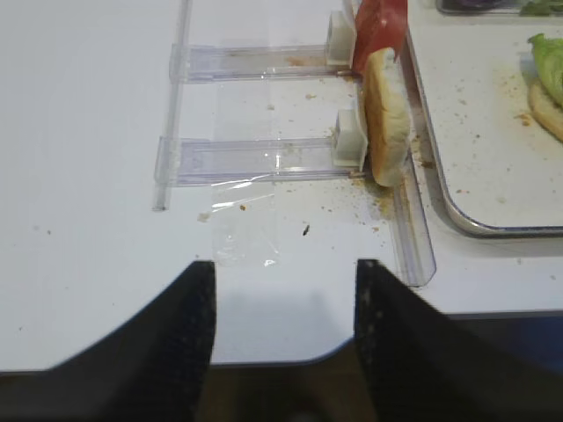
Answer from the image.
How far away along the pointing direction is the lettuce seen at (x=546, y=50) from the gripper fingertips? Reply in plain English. In the gripper's forward direction, the gap from the tips to the lettuce seen at (x=546, y=50) measures 0.249 metres.
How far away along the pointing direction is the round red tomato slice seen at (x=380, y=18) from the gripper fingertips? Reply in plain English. In the gripper's forward direction, the gap from the tips to the round red tomato slice seen at (x=380, y=18) measures 0.229 metres.
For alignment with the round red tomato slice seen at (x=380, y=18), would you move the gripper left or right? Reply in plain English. In the photo, the round red tomato slice seen at (x=380, y=18) is found to the right of the gripper.
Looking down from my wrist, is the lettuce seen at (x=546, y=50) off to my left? No.
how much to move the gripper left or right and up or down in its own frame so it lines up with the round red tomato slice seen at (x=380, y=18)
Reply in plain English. The sideways and vertical offset from the gripper's axis to the round red tomato slice seen at (x=380, y=18) is 0.071 metres to the right and 0.072 metres up.
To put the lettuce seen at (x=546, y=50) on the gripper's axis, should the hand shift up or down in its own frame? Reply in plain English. To aim directly at the lettuce seen at (x=546, y=50), the end effector must shift, in its own frame, up.
